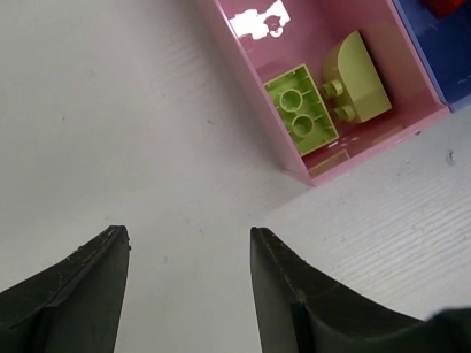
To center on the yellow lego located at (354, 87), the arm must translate right.
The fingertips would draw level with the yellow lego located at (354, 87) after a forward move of 11.6 centimeters.
